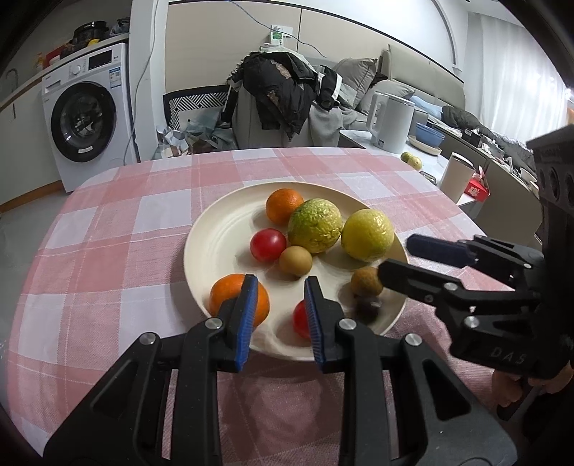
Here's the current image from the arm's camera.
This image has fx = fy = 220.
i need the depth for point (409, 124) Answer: 83.0 cm
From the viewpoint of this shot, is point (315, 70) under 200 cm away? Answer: Yes
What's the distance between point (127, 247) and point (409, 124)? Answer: 111.2 cm
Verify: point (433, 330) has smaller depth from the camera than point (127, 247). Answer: Yes
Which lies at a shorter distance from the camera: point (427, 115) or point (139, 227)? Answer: Point (139, 227)
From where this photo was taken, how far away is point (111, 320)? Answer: 15.5 cm
